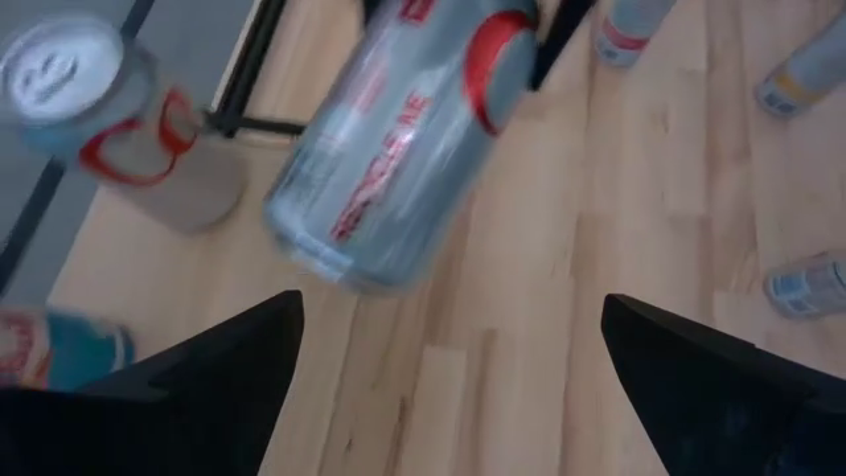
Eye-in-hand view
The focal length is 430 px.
Which vertical adjustment, up or down in the camera picture, aims the jaws straight at the paler can seen at <95, 107>?
up
Tell me how to nudge the arm so it's aiming right at the small blue can seen at <62, 349>. (in cm)
left by 18.4 and down by 6.2
What's the range from the camera to the small blue can seen at <62, 349> in cm? Just the number.
20.2
Compute the lateral displacement of the paler can seen at <95, 107> from the center of the fingertips. (in cm)
left by 14.5
